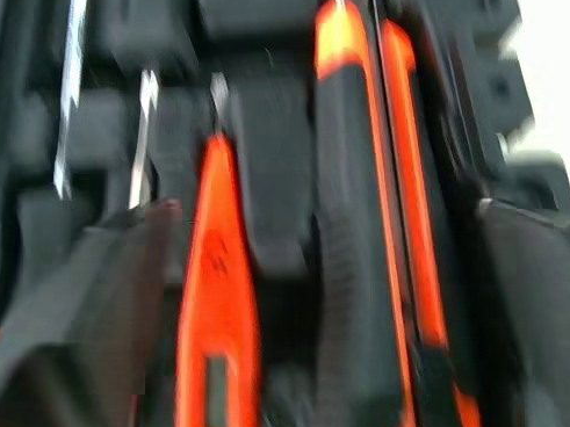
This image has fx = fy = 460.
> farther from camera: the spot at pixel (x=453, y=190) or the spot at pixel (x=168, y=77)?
the spot at pixel (x=168, y=77)
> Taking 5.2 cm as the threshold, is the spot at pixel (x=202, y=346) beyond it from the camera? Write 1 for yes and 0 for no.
1
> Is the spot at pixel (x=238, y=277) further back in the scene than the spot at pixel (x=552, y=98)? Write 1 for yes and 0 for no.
0
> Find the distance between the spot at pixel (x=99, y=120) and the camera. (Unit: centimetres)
12.2 cm
